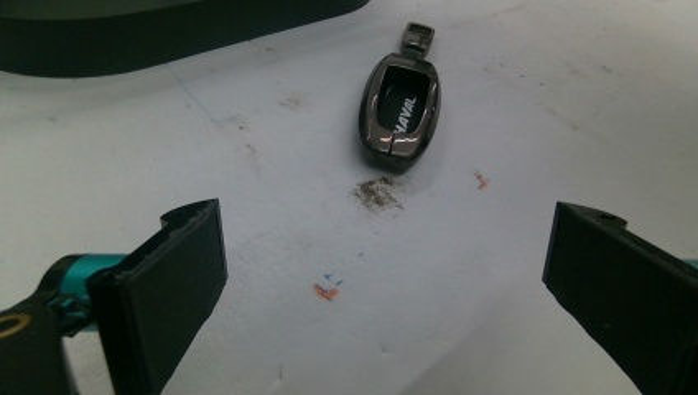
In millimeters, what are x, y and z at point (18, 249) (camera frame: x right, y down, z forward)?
(-119, 19, 127)

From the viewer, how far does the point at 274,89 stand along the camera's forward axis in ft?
0.67

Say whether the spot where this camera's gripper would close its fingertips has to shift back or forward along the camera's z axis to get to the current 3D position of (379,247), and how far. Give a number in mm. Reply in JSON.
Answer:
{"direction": "forward", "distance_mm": 37}

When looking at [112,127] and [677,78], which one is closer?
[112,127]

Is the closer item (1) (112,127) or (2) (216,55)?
(1) (112,127)

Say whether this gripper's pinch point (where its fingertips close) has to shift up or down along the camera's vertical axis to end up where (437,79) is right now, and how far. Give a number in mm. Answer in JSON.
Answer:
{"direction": "up", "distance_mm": 74}

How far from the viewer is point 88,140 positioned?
16.2cm

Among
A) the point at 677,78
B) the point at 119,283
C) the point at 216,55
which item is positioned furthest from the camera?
the point at 677,78

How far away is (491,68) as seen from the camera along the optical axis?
25.3 centimetres

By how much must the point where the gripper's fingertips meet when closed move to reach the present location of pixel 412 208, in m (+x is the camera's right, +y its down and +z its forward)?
(0.020, -0.003, 0.052)

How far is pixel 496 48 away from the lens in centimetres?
27.4

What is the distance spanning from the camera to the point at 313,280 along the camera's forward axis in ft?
0.45

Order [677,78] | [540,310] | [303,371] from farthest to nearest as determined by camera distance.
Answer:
[677,78] > [540,310] > [303,371]

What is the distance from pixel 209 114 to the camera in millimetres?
184

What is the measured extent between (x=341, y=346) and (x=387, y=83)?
139mm

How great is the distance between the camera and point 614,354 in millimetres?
72

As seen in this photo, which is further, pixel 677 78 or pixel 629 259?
pixel 677 78

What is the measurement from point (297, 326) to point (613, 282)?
0.307ft

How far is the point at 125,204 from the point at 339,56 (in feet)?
0.51

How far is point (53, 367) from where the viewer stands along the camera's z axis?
4.9 centimetres

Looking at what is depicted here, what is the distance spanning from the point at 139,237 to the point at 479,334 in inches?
5.29

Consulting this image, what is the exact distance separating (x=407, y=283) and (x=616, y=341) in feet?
0.25

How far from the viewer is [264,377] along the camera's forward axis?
0.11 metres

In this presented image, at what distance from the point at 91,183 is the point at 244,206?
6.4 centimetres

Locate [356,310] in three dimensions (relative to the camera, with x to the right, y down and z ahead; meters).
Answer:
(0.003, 0.042, 0.132)

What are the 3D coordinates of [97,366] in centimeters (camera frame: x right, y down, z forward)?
(-6.8, 4.6, 9.6)

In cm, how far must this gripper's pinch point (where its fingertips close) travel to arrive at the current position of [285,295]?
4.7
